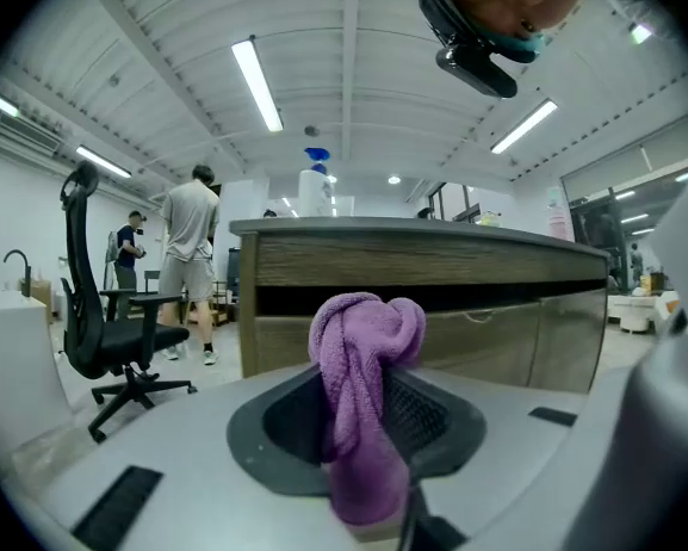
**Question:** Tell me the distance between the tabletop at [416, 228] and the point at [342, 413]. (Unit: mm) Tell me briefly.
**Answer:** A string stretched from the tabletop at [416, 228] to the point at [342, 413] would measure 164 mm.

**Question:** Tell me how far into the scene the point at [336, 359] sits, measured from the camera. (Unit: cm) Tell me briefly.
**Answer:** From the viewpoint of this photo, the point at [336, 359] is 8.3 cm away.

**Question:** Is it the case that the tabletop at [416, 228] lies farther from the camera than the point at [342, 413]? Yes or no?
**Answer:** Yes.

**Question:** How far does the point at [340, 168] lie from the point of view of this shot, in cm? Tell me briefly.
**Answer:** The point at [340, 168] lies at roughly 292.0 cm from the camera.

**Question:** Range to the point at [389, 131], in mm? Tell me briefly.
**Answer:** The camera is separated from the point at [389, 131] by 2218 mm.

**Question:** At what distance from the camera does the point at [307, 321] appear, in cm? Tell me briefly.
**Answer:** Looking through the camera, the point at [307, 321] is about 16.3 cm away.

